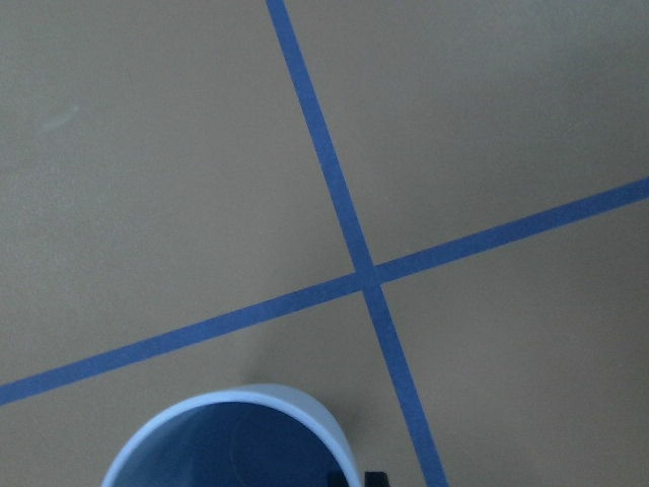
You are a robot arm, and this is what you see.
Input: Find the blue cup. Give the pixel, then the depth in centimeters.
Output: (231, 438), 23.1 cm
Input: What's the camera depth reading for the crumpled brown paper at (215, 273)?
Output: The camera can't see the crumpled brown paper from here.
